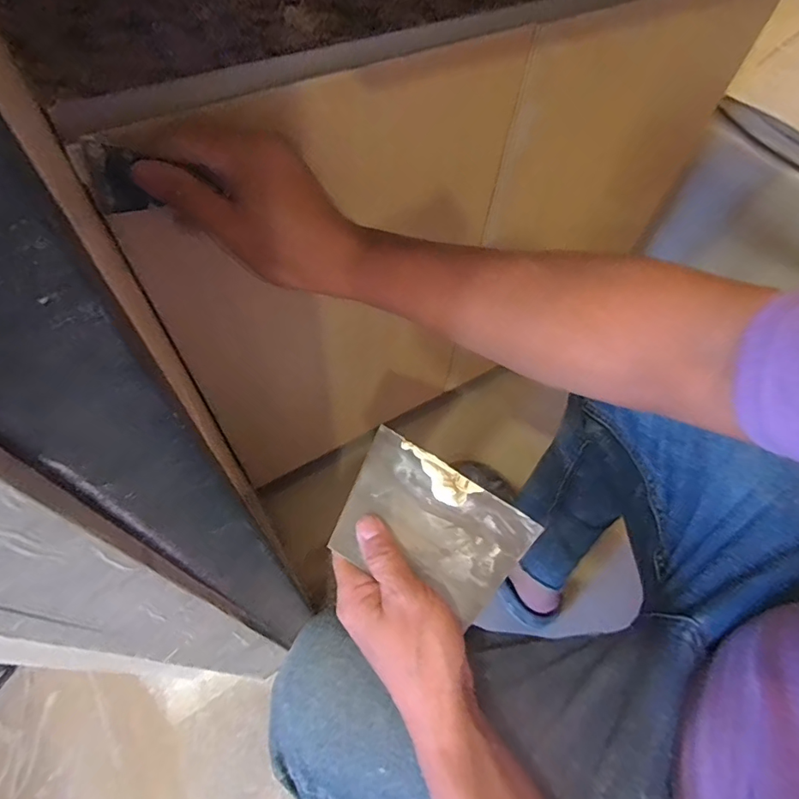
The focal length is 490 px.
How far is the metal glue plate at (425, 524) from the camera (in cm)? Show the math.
Opposite edges: (353, 483), (508, 575)
Actual size: about 13.3 cm
Apparent size = sqrt((508 - 353)^2 + (575 - 483)^2) = 180 px
Depth = focal length * actual size / apparent size = 490 * 13.3 / 180 = 36.2 cm
